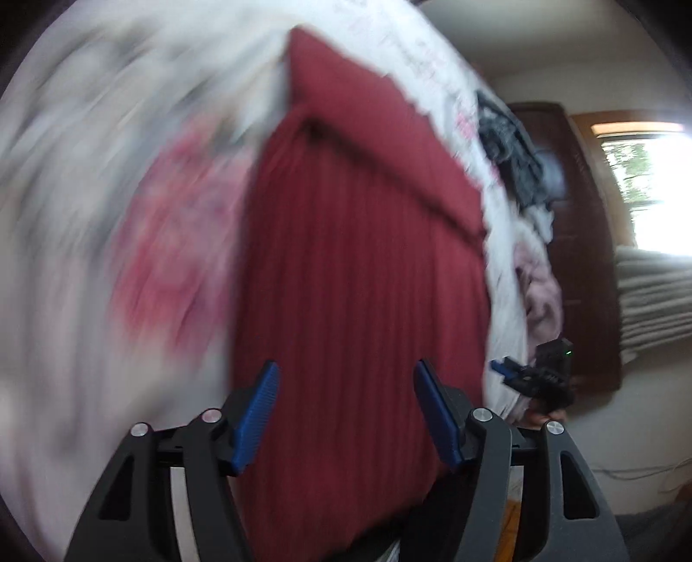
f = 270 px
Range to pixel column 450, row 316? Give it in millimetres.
314 millimetres from the camera.
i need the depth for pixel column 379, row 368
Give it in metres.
Looks like 0.207 metres.
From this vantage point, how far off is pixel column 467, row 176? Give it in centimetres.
That's 46.1 centimetres.
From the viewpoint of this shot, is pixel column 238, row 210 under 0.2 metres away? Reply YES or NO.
YES
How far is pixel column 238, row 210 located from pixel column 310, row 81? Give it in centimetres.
approx 14.8 centimetres
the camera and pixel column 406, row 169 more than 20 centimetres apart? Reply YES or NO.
YES
